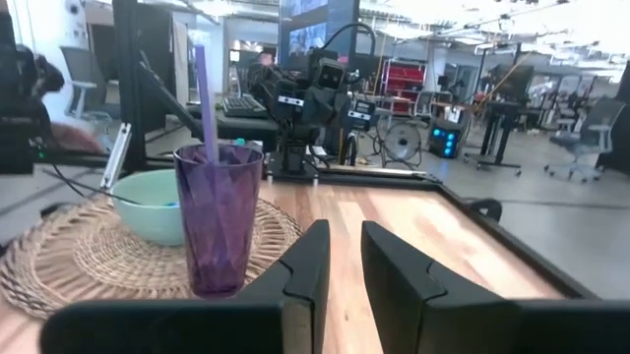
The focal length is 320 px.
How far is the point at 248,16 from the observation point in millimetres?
4818

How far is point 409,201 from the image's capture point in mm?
727

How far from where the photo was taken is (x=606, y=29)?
4854 millimetres

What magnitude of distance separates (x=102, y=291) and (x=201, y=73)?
0.266m

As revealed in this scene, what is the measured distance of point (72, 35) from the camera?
11.192 feet

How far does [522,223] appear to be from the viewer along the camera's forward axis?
296.8cm

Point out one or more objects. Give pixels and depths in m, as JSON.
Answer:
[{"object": "cup", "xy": [219, 216], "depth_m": 0.319}, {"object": "thin purple stick", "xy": [205, 97], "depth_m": 0.261}]

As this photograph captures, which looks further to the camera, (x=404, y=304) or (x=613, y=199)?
(x=613, y=199)

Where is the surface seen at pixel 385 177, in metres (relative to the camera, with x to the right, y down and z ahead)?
(0.185, -0.003, 0.848)

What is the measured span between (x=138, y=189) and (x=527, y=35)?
6318 mm

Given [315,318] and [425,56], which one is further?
[425,56]

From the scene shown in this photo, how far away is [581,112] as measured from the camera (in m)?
5.215

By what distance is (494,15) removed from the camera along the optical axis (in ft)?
16.626

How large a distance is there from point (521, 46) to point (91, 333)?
646.4 centimetres

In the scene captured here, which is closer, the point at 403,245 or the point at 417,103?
the point at 403,245

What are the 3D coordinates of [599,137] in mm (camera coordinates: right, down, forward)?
(4290, -624, 4756)

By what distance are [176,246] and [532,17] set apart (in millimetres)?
6385

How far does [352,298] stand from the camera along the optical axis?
1.243 feet
